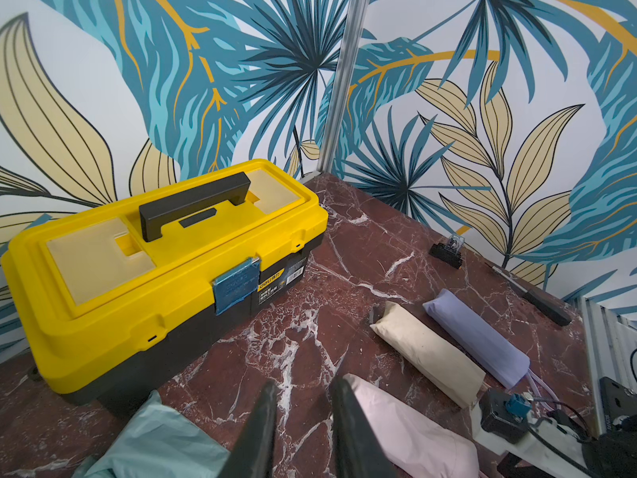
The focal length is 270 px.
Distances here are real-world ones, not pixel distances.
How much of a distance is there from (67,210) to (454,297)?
0.649 meters

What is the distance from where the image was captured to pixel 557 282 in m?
0.686

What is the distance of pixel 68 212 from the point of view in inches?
13.59

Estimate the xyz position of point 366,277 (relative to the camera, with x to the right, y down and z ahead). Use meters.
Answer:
(0.098, 0.075, 0.568)

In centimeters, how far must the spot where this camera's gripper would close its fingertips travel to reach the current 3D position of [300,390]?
32.6

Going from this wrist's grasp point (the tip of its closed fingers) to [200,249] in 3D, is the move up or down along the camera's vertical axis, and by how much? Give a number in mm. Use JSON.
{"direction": "up", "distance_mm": 39}

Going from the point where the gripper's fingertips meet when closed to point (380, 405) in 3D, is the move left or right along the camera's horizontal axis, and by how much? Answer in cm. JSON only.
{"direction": "right", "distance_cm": 8.5}

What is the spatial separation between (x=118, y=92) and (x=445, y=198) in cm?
72.9

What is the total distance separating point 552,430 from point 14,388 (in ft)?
2.013

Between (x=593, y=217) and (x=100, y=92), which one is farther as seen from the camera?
(x=593, y=217)

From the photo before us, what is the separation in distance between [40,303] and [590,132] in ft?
2.790

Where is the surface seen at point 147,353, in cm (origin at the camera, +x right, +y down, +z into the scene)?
(-17.7, 11.1, 26.7)

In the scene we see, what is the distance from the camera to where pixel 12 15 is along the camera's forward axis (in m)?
0.238

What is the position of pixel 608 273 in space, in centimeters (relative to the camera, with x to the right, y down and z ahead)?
(63.7, 7.0, 62.3)

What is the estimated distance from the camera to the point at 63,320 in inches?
8.25

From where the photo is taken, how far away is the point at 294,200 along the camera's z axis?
1.301 ft

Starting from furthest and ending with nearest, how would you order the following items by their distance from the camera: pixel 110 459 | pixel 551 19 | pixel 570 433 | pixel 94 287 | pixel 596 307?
pixel 596 307, pixel 551 19, pixel 570 433, pixel 110 459, pixel 94 287

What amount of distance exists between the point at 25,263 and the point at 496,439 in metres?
0.475

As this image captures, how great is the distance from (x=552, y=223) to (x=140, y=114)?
33.08 inches

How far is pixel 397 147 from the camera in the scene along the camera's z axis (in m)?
0.751

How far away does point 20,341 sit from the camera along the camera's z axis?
358 millimetres

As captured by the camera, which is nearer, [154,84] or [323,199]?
[154,84]

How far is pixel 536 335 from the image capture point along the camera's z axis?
1.823 feet

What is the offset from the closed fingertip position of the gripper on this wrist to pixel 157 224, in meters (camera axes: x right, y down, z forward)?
(-0.163, -0.064, 0.173)

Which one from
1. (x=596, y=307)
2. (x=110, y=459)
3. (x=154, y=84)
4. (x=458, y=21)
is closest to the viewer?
(x=110, y=459)

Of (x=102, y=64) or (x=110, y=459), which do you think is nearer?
(x=110, y=459)

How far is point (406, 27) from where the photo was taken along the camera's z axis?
0.622 meters
